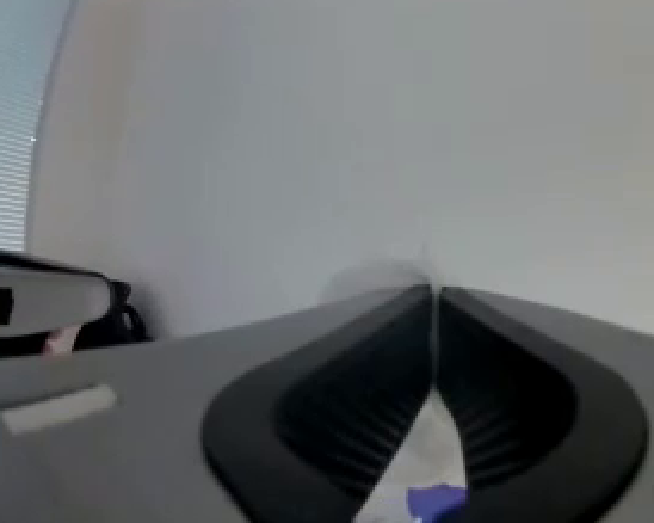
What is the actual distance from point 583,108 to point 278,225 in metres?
0.680

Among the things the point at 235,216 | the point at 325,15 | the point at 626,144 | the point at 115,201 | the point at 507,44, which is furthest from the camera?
the point at 115,201

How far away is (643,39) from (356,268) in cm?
69.1

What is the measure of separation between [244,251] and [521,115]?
0.696m

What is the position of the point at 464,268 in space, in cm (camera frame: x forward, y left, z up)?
(62.0, -23.4, -2.2)

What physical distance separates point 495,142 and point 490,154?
0.023m

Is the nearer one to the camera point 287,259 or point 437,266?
point 437,266

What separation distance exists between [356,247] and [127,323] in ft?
2.818

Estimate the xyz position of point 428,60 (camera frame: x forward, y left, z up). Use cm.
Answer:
(60.5, -18.6, 38.2)

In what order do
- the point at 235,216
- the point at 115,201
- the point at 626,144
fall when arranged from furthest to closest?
the point at 115,201
the point at 235,216
the point at 626,144

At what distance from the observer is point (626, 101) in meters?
0.411

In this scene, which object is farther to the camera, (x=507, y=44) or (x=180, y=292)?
(x=180, y=292)

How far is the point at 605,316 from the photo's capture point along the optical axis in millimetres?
491

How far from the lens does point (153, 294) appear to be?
1.172 metres

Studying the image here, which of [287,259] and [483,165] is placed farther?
[287,259]

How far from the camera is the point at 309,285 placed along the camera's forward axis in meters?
0.818

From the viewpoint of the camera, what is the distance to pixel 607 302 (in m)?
0.488

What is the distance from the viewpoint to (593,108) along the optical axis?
17.55 inches

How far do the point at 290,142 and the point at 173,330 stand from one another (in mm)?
669

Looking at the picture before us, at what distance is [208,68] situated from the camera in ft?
3.275

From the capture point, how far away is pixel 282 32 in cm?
82.2

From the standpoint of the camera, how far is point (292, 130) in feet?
2.668

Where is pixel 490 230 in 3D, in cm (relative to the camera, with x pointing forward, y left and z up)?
(58.3, -27.4, 4.0)
